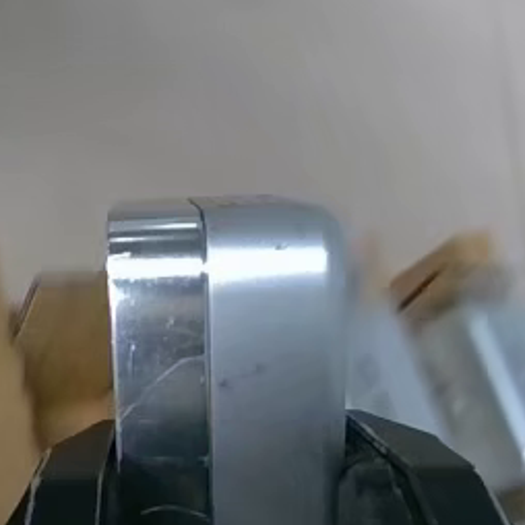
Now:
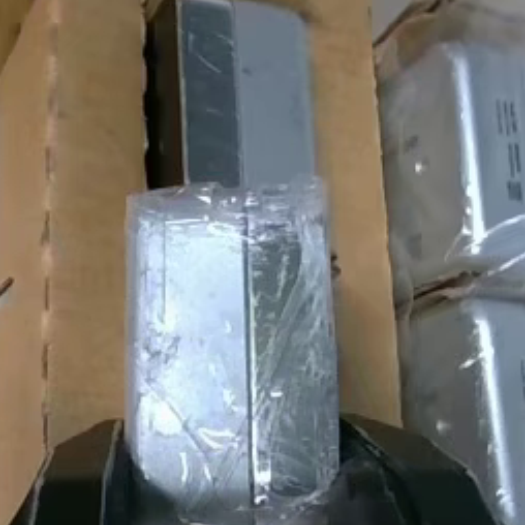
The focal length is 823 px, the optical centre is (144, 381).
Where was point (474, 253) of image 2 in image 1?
hidden
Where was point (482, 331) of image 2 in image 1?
out of view
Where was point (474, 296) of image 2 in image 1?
out of view
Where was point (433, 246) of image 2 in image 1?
hidden
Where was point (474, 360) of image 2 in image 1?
out of view
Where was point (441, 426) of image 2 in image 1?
out of view
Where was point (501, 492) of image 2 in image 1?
out of view
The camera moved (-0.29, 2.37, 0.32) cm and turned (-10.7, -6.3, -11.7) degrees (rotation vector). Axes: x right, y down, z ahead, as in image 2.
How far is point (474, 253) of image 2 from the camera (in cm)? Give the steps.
Same point in image 1: hidden, so can't triangulate
Depth by eye ≈ 12.6 cm
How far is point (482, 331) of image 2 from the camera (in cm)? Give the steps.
Same point in image 1: out of view, so can't triangulate
Depth by eye ≈ 12.5 cm
